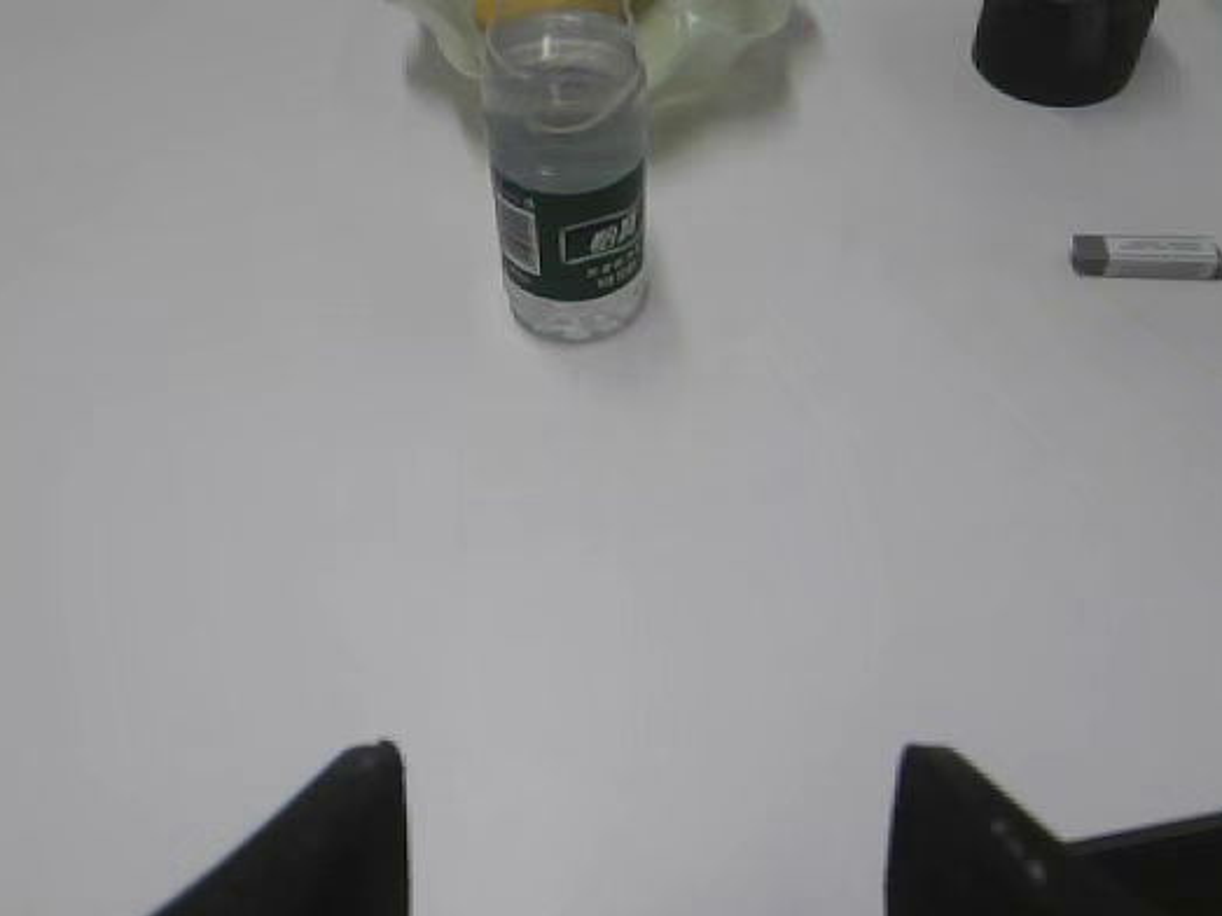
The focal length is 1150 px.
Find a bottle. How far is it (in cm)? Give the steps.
Position in the image: (566, 82)
Edge pixels: (491, 170), (643, 170)
Span in pixels = 643 - 491 = 152 px
Physical span ≈ 5.5 cm
Distance = focal length · physical span / span in pixels = 1150 · 5.5 / 152 = 41.6 cm
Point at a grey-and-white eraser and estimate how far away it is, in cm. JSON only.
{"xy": [1101, 255], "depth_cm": 48.5}
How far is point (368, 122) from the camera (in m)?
0.563
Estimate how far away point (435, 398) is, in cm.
45.9
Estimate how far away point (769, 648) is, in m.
0.391
